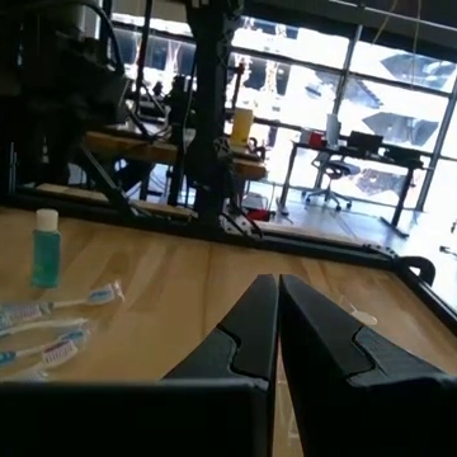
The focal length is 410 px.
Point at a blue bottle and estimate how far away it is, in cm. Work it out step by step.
Location: (46, 234)
Edge pixels: (45, 287), (48, 210)
Span in the image = √((48 - 45)² + (287 - 210)²) = 77 px
Actual span ≈ 9.2 cm
Distance from the camera = focal length × actual span / span in the image = 410 × 9.2 / 77 = 49.0 cm
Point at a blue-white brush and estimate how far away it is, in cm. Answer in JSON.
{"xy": [60, 349], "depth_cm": 37.3}
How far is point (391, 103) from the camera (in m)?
4.39
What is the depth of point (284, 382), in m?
0.40
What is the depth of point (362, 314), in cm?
57.9
